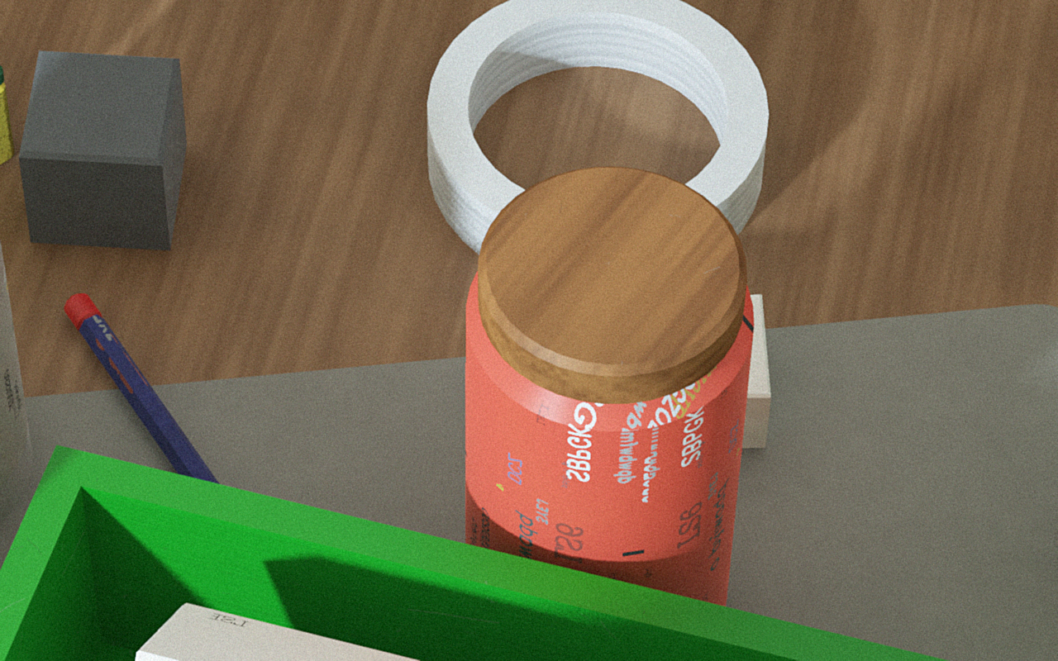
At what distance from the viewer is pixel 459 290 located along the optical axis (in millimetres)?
1091

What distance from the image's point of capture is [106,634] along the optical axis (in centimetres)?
100.7

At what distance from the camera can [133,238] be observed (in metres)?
1.093

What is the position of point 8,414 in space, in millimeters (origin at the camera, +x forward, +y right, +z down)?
(1013, -139, 22)

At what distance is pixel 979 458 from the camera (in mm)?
1056

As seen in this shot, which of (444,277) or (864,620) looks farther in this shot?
(444,277)

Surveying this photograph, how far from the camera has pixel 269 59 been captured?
3.755ft

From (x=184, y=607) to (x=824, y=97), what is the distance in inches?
11.98

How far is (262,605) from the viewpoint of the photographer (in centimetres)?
97.4

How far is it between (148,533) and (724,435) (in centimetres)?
15.1

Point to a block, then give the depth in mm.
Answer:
(103,150), 1068 mm

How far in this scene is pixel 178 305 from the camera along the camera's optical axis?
1.086 metres

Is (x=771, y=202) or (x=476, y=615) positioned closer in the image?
(x=476, y=615)

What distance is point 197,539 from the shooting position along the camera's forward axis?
3.144 ft

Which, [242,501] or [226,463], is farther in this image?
[226,463]

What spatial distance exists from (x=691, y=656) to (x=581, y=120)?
0.797 feet

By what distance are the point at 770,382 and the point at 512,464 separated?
0.160 metres

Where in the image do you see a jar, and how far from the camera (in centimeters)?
(609, 381), 89.3 centimeters

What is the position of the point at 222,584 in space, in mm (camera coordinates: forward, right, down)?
(972, -79, 65)
